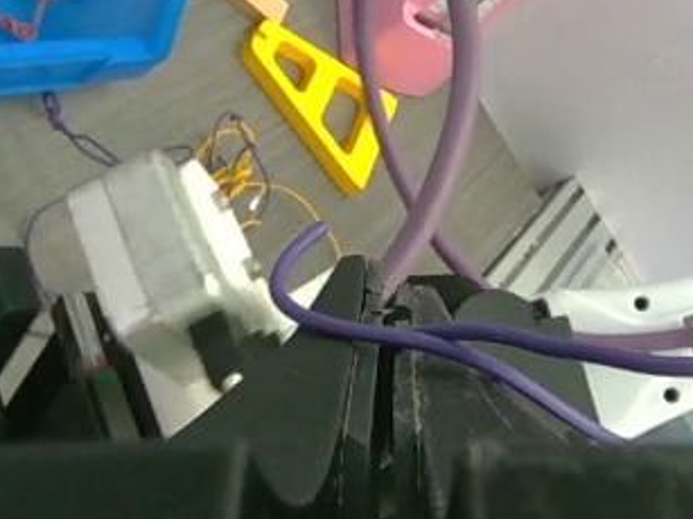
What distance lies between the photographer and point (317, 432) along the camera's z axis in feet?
0.277

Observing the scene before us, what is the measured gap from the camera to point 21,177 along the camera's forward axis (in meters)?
0.540

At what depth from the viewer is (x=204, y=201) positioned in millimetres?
216

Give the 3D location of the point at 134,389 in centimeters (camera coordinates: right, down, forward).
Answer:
(-5.0, 3.1, 24.1)

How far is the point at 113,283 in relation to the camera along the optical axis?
21.2 centimetres

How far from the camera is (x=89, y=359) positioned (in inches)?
9.88

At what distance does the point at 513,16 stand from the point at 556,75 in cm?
6.6

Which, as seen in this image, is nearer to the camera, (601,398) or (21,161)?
(601,398)

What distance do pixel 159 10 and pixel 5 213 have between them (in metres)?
0.137

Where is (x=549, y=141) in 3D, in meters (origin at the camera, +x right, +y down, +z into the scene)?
(0.192, -0.112, 0.906)

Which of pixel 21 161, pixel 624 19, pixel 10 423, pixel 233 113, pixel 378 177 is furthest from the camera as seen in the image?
pixel 624 19

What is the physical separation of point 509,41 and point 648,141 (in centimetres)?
15.5

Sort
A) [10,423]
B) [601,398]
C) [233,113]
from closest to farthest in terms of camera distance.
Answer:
[10,423] < [601,398] < [233,113]

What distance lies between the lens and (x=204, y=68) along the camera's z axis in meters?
0.649

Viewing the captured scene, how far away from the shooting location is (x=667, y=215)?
88.2 centimetres

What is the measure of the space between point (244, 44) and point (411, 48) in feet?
0.440

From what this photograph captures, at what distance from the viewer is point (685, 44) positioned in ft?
2.593

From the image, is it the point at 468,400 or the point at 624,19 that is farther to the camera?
the point at 624,19

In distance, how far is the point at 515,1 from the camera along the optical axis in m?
0.852

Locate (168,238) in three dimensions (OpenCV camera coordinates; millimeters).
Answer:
(-38, -5, 211)

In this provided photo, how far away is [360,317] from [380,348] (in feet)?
0.037

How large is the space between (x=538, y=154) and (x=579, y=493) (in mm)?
910

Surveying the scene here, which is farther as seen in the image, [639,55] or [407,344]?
[639,55]
